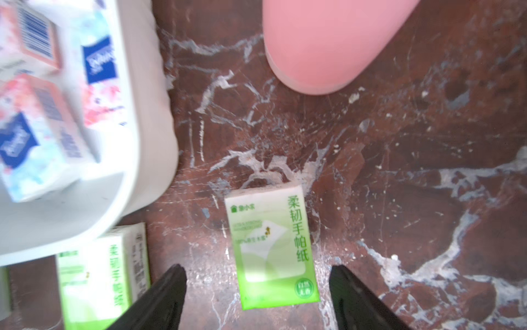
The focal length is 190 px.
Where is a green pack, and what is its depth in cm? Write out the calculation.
Position in the image: (268, 216)
Endpoints: (233, 252), (310, 240)
Apparent size = sqrt((310 - 233)^2 + (252 - 240)^2) = 78 px
True size ≈ 5.1 cm
Depth = focal length * true size / apparent size = 190 * 5.1 / 78 = 12.4 cm
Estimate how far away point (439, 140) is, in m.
0.14
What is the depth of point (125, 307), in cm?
13.0
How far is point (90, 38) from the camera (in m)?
0.13
